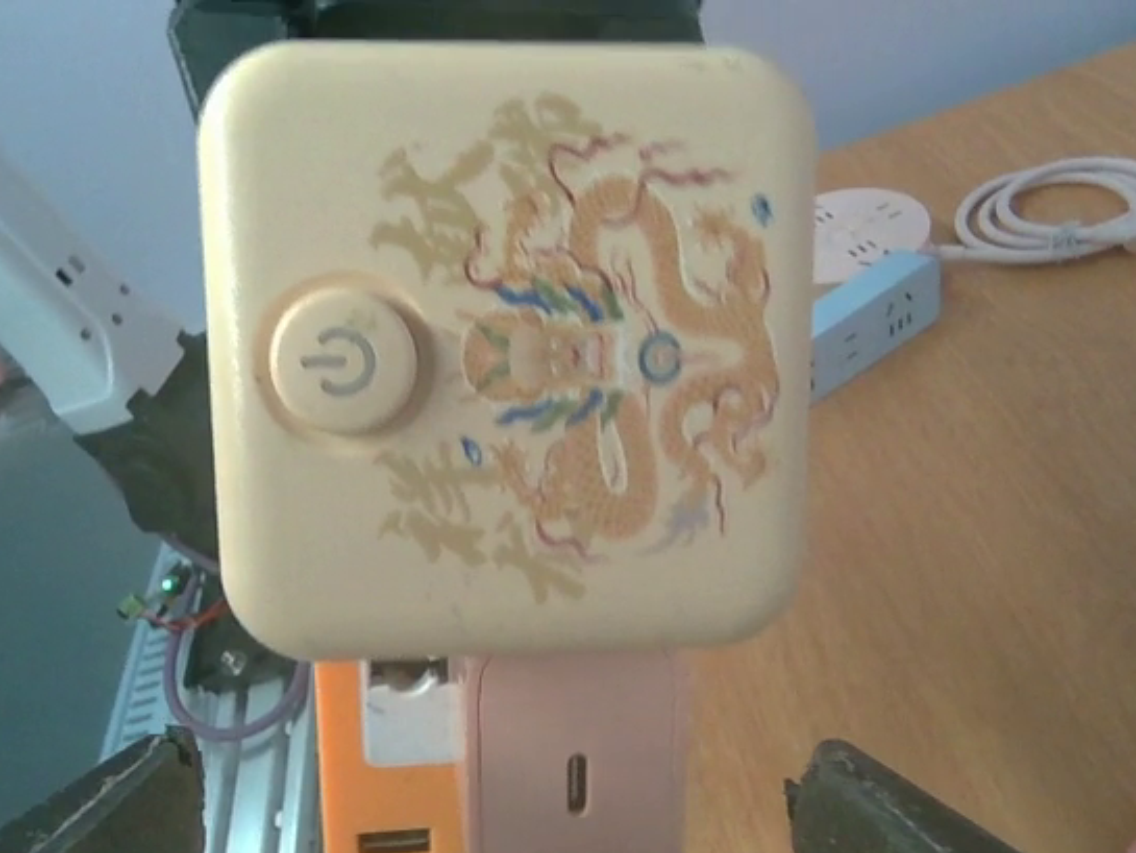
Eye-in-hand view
Width across the power-symbol button at (342, 349), please. (Unit: mm) A rough figure will do.
Answer:
It measures about 12 millimeters.
Compute the norm of the vector from the power-symbol button at (342, 349) to the white power strip at (870, 313). (Unit: mm) A rough figure will do.
Answer:
The distance is about 444 millimeters.
How far into the scene is the white power strip at (870, 313), counting from the camera, in mm? A rough figure will do.
Answer:
The depth is 446 millimeters.
